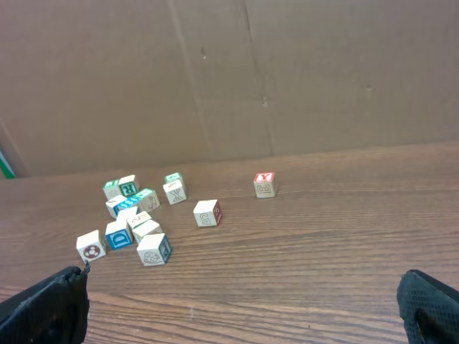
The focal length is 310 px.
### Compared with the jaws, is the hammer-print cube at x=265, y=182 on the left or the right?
Right.

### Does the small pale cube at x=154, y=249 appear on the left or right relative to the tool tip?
Left.

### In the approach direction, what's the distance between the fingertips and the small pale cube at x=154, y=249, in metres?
~0.244 metres.

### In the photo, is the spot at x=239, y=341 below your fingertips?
Yes.

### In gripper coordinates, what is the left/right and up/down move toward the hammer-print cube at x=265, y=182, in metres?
0.021 metres to the right, 0.150 metres down.

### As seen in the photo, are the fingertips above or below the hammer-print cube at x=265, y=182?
Below.

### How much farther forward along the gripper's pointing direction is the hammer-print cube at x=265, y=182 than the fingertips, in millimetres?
~371 millimetres.

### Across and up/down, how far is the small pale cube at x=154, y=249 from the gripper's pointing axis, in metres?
0.124 metres to the left, 0.184 metres down.

